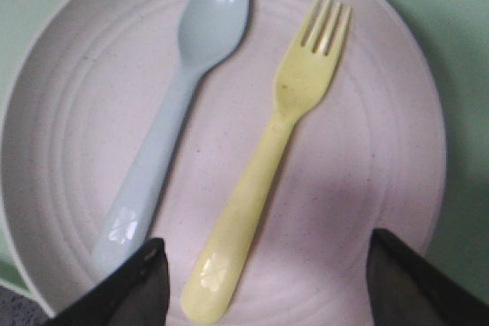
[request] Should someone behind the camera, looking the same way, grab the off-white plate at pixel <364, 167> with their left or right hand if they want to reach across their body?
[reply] Left
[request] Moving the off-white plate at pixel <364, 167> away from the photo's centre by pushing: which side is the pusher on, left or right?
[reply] Left
